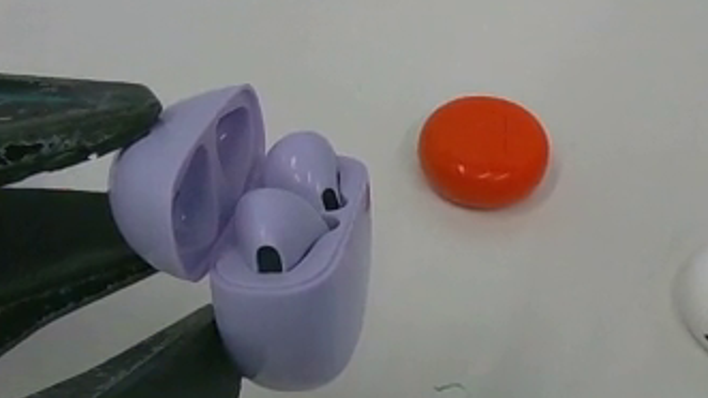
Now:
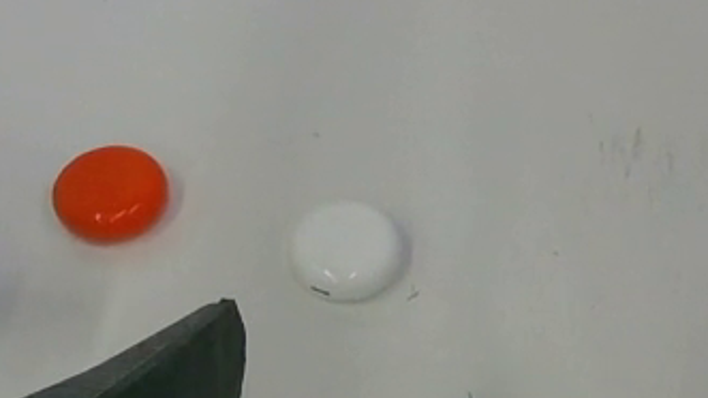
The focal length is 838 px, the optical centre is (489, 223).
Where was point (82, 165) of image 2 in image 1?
[463, 109]
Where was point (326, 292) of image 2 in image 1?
out of view
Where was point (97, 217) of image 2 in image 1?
[460, 170]
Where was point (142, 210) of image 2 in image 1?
[513, 180]
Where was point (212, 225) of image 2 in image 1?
[585, 223]
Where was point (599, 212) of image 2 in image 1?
out of view
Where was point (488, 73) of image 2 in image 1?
out of view
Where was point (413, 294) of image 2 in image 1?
out of view
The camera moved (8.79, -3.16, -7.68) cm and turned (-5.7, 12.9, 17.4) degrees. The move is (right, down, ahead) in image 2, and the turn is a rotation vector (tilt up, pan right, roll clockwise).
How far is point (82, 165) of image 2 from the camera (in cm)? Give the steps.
In image 1: (463, 109)
Lens distortion: small
Without the rotation = (463, 109) rotated by (5.7, -12.9, -17.4) degrees = (221, 61)
Shift in x = 221 − 82 = 139 px
Pixels from centre = 221 − 489 = -268 px
Depth = (focal length × move right − pixels from centre × move ahead) / shift = (838 × 8.79 − (-268) × (-7.68)) / 139 = (7366.02 − 2058.24) / 139 = 5307.78 / 139 = 38.2 cm
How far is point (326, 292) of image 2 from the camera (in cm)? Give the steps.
In image 1: out of view, so can't triangulate
Estimated depth ≈ 35.8 cm
